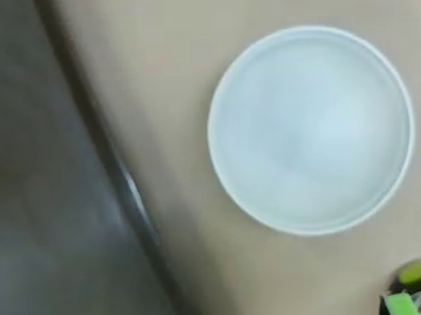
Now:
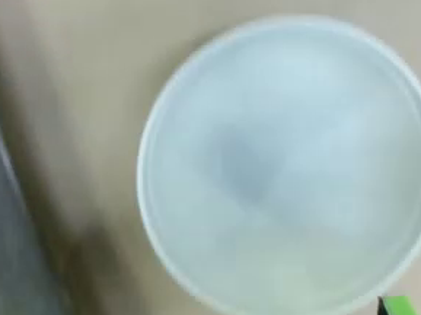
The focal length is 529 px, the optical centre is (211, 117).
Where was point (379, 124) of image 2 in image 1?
[372, 103]
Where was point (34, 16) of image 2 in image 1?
[121, 55]
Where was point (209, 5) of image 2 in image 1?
[242, 35]
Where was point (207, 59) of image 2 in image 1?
[248, 60]
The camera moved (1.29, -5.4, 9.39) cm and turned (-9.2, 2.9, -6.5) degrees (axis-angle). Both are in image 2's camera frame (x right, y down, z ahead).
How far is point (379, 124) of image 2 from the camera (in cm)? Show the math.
In image 1: (372, 103)
Lens distortion: too large to triangulate
Estimated depth ≈ 23.0 cm
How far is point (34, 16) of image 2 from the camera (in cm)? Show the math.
In image 1: (121, 55)
Lens distortion: too large to triangulate
Estimated depth ≈ 22.4 cm
